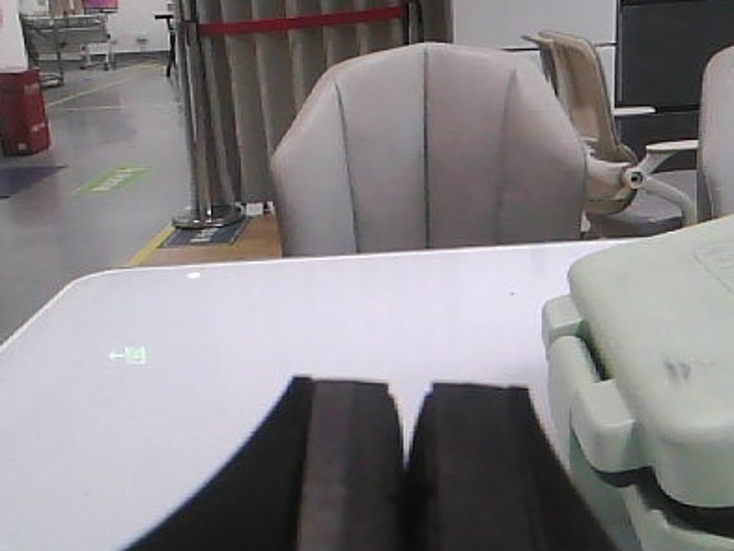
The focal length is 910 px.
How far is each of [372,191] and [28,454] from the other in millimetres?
946

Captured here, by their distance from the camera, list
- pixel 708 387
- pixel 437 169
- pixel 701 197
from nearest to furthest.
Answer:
pixel 708 387 → pixel 701 197 → pixel 437 169

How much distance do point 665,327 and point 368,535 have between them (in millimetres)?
369

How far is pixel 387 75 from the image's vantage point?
4.821 ft

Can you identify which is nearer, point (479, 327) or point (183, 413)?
point (183, 413)

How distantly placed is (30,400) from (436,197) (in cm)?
91.9

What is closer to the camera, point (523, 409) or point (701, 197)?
point (523, 409)

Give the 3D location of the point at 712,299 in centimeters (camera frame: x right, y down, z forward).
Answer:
(16.9, 1.2, 44.2)

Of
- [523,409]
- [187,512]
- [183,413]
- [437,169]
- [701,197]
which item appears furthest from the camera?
[437,169]

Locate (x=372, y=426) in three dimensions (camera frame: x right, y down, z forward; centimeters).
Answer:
(0.1, 1.8, 10.8)

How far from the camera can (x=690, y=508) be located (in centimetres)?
36.9

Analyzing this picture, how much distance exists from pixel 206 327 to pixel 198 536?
2.325 ft

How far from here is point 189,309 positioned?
82.3cm

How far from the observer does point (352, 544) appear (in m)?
0.087

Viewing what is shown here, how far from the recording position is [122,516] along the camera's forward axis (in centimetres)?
51.4

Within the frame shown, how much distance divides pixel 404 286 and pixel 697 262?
384 millimetres

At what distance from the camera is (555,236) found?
4.541ft

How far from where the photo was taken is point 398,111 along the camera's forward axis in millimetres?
1471

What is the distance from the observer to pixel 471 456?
99 millimetres

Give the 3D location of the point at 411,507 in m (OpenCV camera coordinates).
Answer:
(0.005, 0.023, 0.094)

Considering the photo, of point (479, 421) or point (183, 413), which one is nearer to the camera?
point (479, 421)

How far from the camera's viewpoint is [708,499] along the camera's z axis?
0.344 meters

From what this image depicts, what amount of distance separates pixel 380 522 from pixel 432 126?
141.5 cm
